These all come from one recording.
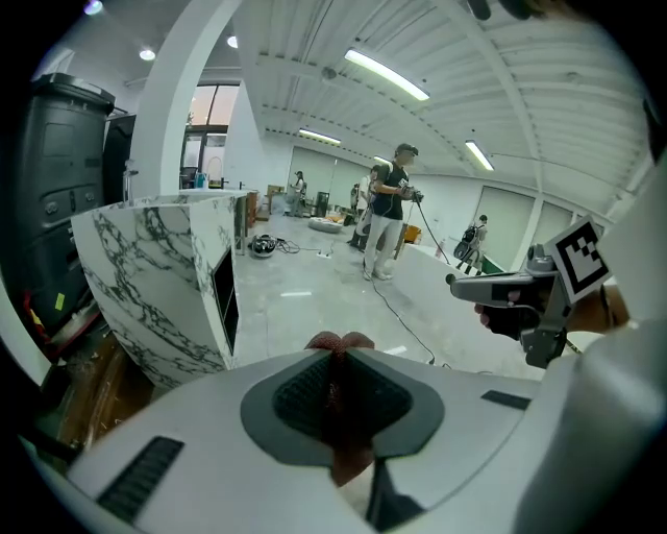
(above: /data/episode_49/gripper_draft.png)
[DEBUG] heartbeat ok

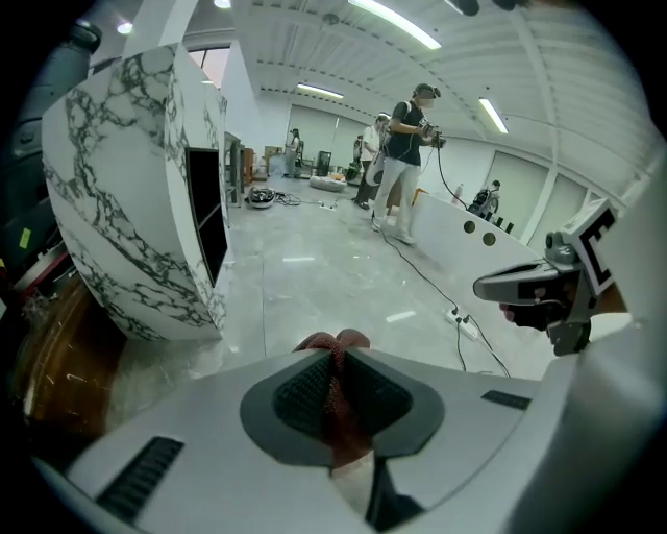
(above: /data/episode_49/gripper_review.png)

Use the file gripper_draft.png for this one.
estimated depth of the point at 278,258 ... 6.5 feet.
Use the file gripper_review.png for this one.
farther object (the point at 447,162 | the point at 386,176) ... The point at 447,162.
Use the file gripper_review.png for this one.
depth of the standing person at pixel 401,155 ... 4.4 feet.
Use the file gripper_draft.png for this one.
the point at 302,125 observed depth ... 11.5 feet.
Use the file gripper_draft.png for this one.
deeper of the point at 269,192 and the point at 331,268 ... The point at 269,192.
